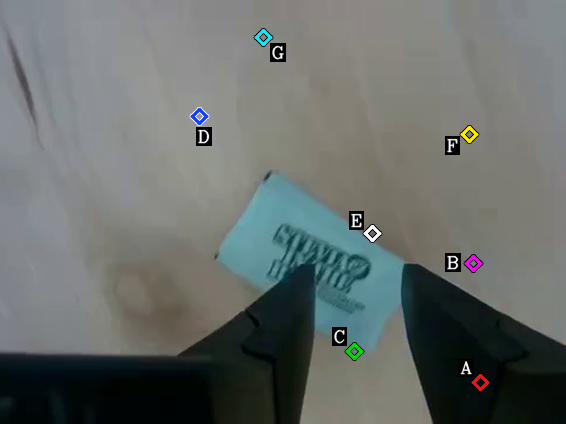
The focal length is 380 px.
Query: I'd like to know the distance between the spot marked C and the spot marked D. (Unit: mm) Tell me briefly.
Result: roughly 99 millimeters
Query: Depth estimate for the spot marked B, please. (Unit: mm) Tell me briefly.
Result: 132 millimeters from the camera.
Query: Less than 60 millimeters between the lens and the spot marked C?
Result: no
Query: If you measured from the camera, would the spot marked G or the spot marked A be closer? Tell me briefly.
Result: Closer: the spot marked A
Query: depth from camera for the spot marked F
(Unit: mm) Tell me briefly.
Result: Roughly 130 millimeters.
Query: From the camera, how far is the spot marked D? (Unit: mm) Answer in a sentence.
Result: The depth is 133 millimeters.
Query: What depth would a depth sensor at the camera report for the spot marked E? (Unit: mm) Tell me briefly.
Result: 133 millimeters from the camera.
